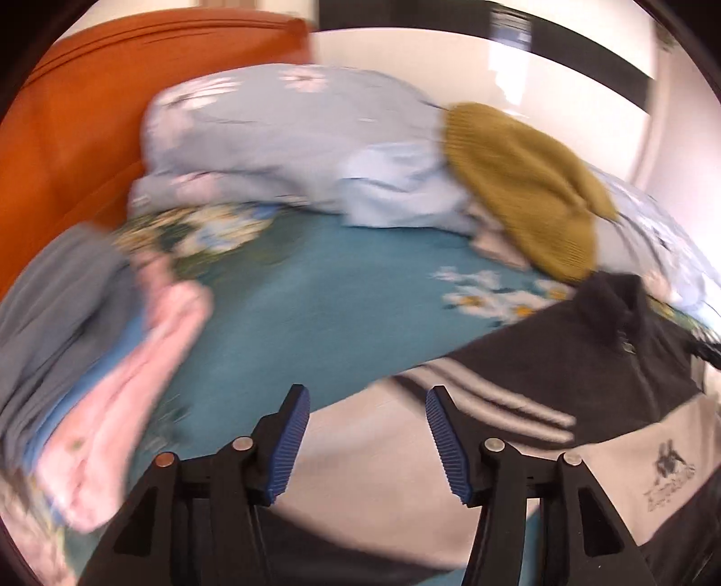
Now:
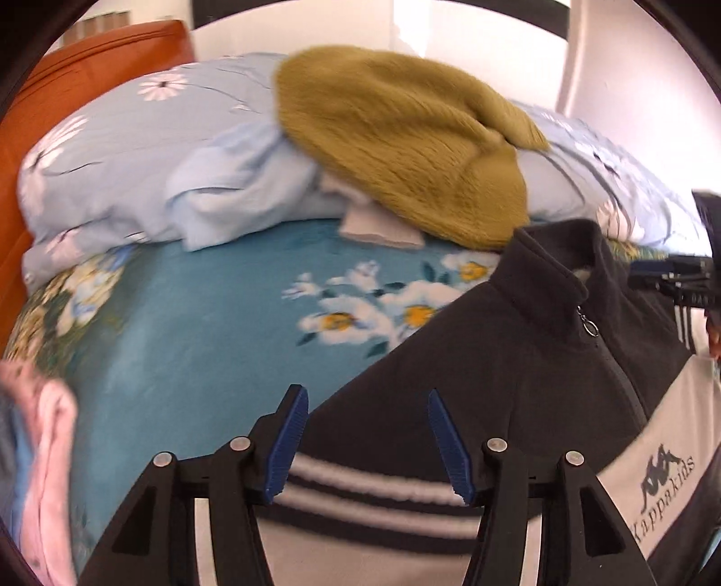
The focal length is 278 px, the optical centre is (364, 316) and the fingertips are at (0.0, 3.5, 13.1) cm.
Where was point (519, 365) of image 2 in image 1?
[583, 353]
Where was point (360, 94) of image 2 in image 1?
[505, 153]
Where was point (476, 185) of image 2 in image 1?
[566, 236]
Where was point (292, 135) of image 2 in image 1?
[454, 166]
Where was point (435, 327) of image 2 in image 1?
[530, 322]
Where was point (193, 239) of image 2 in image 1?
[358, 217]
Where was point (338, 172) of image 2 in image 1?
[482, 203]
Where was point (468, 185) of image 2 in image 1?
[561, 235]
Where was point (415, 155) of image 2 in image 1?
[532, 205]
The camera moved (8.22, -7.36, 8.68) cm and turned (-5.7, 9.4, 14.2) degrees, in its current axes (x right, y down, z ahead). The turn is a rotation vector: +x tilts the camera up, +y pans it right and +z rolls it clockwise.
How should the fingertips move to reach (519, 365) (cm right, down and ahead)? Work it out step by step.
In image 1: (583, 353)
Lens distortion: too large to triangulate
Depth by eye ≈ 17.1 cm
Right of the camera ≈ 10.8 cm
Down from the camera ≈ 3.5 cm
Offset = (right, down, depth) - fingertips = (10.8, 3.5, 17.1) - (0.0, 3.5, 13.1) = (10.8, 0.0, 4.0) cm
Between the fingers? no
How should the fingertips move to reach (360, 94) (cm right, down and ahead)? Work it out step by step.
In image 1: (505, 153)
Lens distortion: too large to triangulate
Depth by eye ≈ 19.9 cm
Right of the camera ≈ -0.4 cm
Down from the camera ≈ -20.8 cm
Offset = (right, down, depth) - fingertips = (-0.4, -20.8, 19.9) - (0.0, 3.5, 13.1) = (-0.4, -24.3, 6.8) cm
Between the fingers? no
